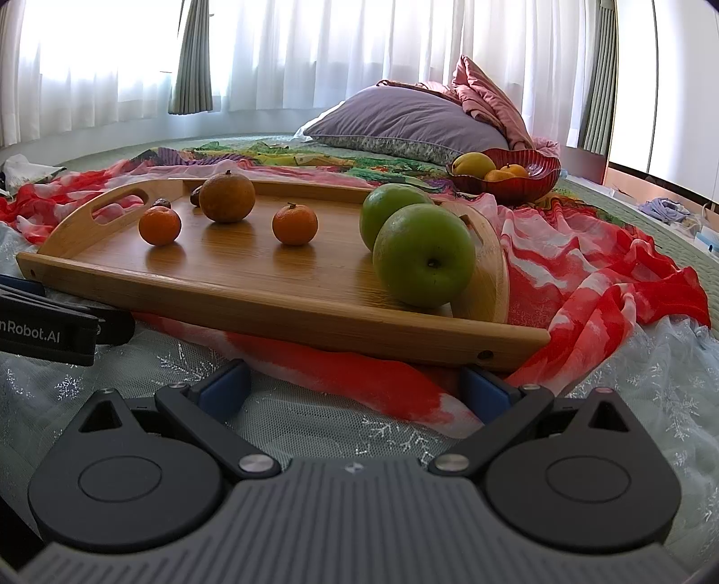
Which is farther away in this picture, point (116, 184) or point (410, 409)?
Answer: point (116, 184)
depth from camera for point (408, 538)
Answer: 3.8 cm
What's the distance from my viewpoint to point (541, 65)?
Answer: 125.0 cm
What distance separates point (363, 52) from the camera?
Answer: 140.0 cm
